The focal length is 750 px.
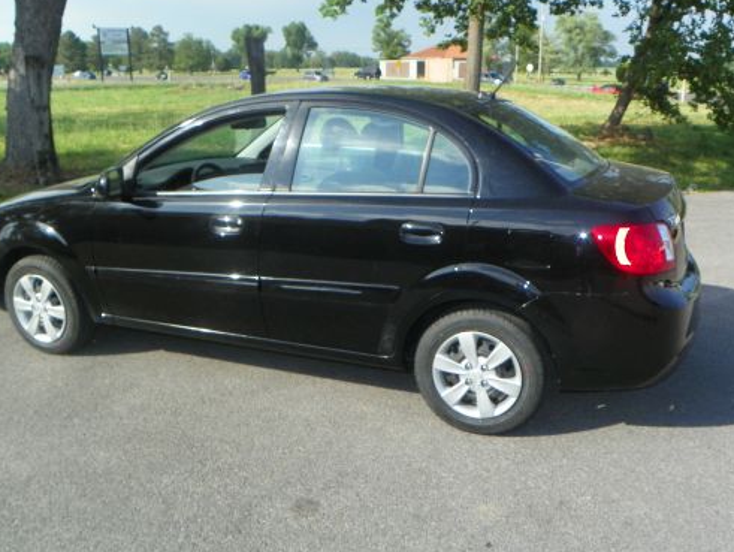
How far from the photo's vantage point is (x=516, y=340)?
3.59m

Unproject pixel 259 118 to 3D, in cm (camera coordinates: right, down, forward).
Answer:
(-61, -89, 432)

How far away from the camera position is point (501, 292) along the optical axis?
3569mm

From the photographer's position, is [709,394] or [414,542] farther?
[709,394]

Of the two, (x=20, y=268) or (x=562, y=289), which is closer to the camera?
(x=562, y=289)

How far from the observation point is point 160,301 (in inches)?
180

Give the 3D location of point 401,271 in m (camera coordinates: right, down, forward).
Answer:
(0.18, -0.02, 3.79)

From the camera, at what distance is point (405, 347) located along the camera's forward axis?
3.98 metres

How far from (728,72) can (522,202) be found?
12.9m

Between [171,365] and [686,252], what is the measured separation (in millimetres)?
3168

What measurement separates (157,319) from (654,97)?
14.2 meters

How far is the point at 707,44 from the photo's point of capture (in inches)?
541

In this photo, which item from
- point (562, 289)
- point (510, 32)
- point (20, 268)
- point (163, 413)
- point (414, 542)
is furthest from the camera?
point (510, 32)

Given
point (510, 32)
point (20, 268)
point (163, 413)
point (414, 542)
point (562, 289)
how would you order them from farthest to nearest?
point (510, 32) > point (20, 268) > point (163, 413) > point (562, 289) > point (414, 542)

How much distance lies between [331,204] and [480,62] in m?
11.6

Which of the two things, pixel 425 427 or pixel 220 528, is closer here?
pixel 220 528

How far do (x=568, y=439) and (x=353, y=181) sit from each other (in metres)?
1.73

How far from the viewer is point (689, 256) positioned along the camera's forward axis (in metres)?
4.20

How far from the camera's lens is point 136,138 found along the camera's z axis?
57.4 feet

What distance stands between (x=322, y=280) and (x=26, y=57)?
8.52 meters

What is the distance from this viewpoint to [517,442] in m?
3.72

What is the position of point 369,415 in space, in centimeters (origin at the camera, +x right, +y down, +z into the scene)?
(2, 76, 408)

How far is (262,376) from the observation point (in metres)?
4.63
